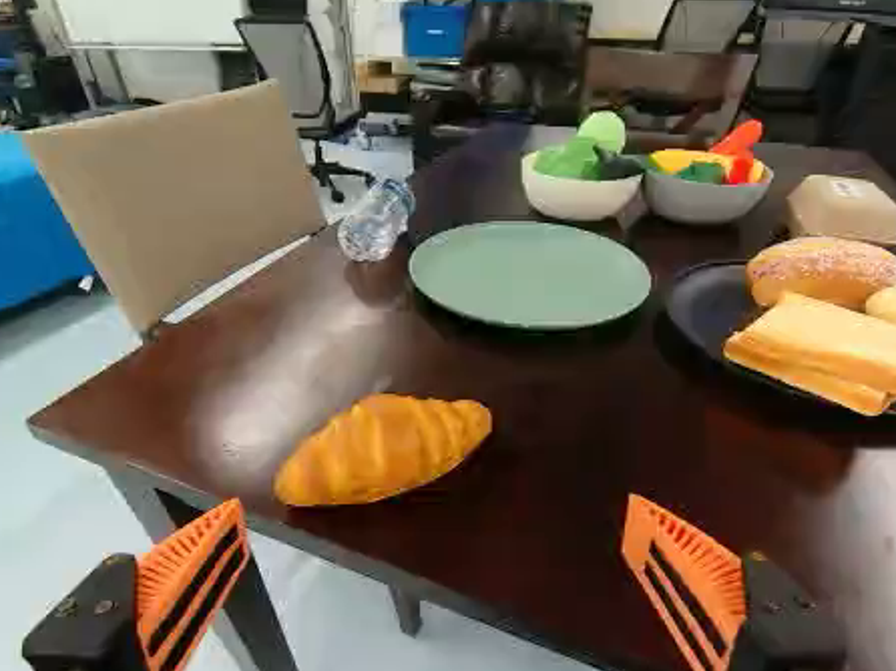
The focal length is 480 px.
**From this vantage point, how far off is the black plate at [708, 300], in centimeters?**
48.4 centimeters

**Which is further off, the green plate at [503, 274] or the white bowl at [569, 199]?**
The white bowl

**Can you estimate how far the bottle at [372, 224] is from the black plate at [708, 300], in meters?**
0.362 meters

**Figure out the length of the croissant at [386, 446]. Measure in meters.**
0.139 meters

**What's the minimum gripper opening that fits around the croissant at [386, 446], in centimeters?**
6.1 centimeters

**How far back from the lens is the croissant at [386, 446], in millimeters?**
284 millimeters

